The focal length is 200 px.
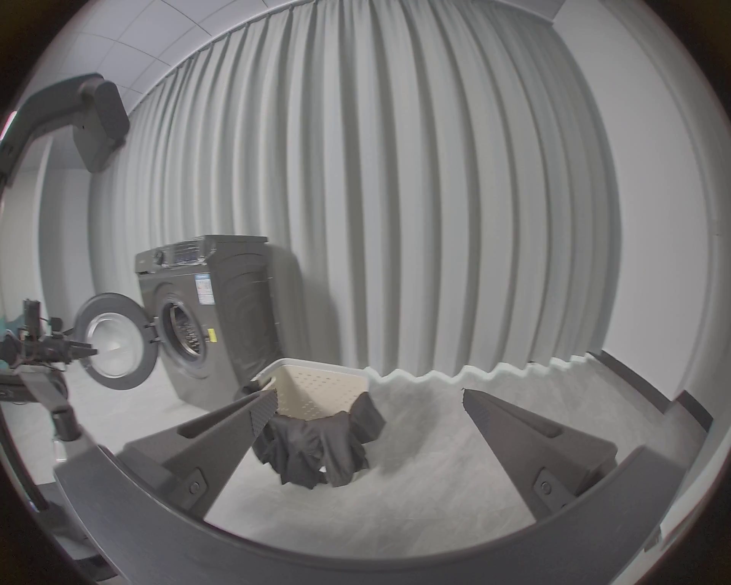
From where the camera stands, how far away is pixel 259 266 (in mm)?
872

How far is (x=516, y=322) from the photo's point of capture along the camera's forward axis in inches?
37.57

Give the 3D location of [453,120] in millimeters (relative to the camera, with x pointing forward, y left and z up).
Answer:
(728, -426, 840)

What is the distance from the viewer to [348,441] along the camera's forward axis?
395 millimetres

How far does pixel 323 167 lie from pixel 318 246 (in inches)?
17.44

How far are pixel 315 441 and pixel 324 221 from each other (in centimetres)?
97.6

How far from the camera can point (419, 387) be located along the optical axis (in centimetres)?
102.0

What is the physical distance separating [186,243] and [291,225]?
56.4cm

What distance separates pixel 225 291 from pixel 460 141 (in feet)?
3.983

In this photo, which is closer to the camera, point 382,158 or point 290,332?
point 382,158

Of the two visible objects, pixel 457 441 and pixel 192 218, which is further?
pixel 192 218

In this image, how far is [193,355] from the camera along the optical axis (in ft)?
2.463

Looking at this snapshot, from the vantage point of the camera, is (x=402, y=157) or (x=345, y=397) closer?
(x=345, y=397)

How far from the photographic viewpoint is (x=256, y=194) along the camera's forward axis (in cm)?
101.7

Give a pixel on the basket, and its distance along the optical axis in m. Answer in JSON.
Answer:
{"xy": [311, 385], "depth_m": 0.719}

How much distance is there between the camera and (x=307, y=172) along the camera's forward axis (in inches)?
35.97

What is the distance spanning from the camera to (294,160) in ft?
2.951

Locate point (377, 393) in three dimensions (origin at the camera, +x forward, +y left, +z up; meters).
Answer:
(0.993, -0.061, -0.547)
